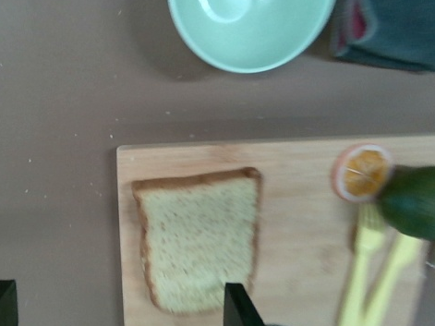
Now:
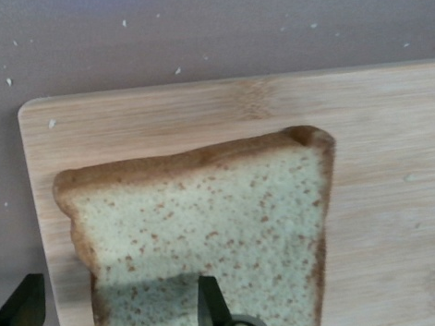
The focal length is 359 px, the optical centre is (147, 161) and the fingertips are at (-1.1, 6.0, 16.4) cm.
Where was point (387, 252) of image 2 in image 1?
[296, 235]
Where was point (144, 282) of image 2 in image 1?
[168, 237]
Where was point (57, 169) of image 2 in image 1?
[132, 179]
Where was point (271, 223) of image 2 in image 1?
[231, 213]
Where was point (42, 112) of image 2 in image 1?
[128, 153]
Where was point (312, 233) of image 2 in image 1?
[252, 219]
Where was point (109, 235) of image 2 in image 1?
[155, 212]
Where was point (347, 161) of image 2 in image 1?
[272, 185]
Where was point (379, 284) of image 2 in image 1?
[292, 254]
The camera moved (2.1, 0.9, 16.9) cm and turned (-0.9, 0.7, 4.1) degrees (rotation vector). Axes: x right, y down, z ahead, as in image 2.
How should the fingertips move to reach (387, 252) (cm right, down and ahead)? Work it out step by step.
Same point in image 1: (296, 235)
Lens distortion: small
Without the rotation = (296, 235) rotated by (0.9, -0.7, -4.1) degrees = (295, 218)
Disparity in x = 295 - 387 = -92 px
Pixels from centre = 295 - 147 = 148 px
Depth = (focal length * move right - pixels from centre * move ahead) / disparity = (359 * 2.1 - 148 * 16.9) / (-92) = (753.9 - 2501.2) / (-92) = -1747.3 / (-92) = 19.0 cm
Right of the camera ~ 12.9 cm
Down from the camera ~ 4.9 cm
Offset = (right, down, depth) - fingertips = (12.9, 4.9, 19.0) - (-1.1, 6.0, 16.4) = (14.0, -1.1, 2.6) cm
Would the fingertips close on that exact spot? no
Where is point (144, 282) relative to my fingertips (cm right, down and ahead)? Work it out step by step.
Same point in image 1: (168, 237)
Lens distortion: small
Without the rotation = (168, 237) rotated by (0.9, -0.7, -4.1) degrees = (169, 230)
Disparity in y = 230 - 282 = -52 px
Pixels from centre = 230 - 161 = 69 px
Depth = (focal length * move down - pixels from centre * move ahead) / disparity = (359 * 0.9 - 69 * 16.9) / (-52) = (323.1 - 1166.1) / (-52) = -843 / (-52) = 16.2 cm
Right of the camera = (x - centre x) * depth / focal length = (144 - 147) * 16.2 / 359 = -0.1 cm
Down from the camera = (y - centre y) * depth / focal length = (282 - 161) * 16.2 / 359 = 5.5 cm
Offset = (right, down, depth) - fingertips = (-0.1, 5.5, 16.2) - (-1.1, 6.0, 16.4) = (1.0, -0.5, -0.2) cm
Would the fingertips close on that exact spot? yes
